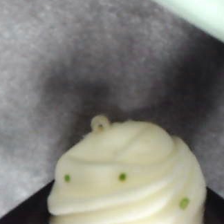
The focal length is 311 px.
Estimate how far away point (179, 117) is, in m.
0.113
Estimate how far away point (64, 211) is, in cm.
9.5
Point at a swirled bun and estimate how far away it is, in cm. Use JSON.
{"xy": [128, 200], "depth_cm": 9.1}
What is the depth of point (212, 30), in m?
0.053
